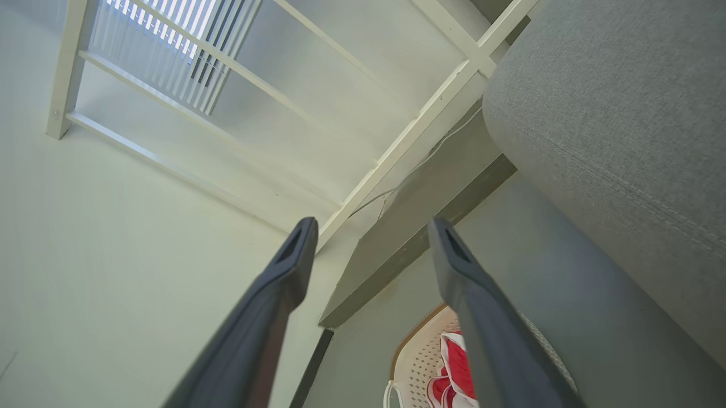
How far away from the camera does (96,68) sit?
0.815 meters

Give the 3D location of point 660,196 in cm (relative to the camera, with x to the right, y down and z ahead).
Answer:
(20.0, -0.4, 17.9)

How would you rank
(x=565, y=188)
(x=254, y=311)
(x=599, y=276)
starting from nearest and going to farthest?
(x=254, y=311), (x=565, y=188), (x=599, y=276)

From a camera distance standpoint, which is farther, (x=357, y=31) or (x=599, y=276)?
(x=357, y=31)

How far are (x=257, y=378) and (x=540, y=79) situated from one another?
15.21 inches

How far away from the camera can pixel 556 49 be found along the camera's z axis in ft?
1.006

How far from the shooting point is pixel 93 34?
2.428 ft

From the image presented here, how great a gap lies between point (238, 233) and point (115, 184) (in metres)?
0.393

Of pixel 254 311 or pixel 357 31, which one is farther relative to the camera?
pixel 357 31

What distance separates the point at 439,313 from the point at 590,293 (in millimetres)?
251

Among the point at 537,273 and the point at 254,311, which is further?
the point at 537,273

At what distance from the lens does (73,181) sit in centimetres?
78.6

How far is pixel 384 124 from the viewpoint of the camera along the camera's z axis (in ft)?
3.470

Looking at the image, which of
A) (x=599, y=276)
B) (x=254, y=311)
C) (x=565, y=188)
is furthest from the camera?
(x=599, y=276)

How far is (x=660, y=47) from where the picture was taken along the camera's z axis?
199mm

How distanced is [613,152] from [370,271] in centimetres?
81.0

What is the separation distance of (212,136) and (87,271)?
0.549 metres

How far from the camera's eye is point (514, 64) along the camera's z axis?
374 mm

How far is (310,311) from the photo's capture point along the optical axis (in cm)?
106.8

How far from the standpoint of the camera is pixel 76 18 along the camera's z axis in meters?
0.637

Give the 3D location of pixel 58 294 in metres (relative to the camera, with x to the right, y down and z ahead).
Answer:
(-0.864, 0.261, 0.741)

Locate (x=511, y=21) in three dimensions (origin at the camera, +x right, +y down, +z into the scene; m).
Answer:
(0.367, -0.449, 0.675)

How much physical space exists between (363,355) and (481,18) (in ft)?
3.755
